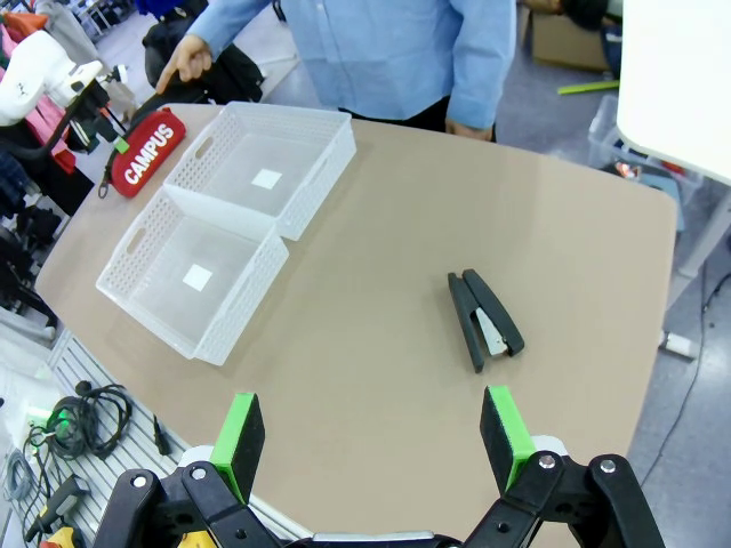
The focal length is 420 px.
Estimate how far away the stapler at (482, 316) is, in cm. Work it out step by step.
Physical size ≈ 5.3 cm
Edge pixels: (460, 324), (504, 309)
Size in the image = √((504 - 460)² + (324 - 309)²) = 46 px
Distance from the camera = focal length × physical size / size in the image = 420 × 5.3 / 46 = 48.4 cm
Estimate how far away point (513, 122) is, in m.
1.810
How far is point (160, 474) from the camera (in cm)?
63.9
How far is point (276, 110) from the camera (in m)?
0.674
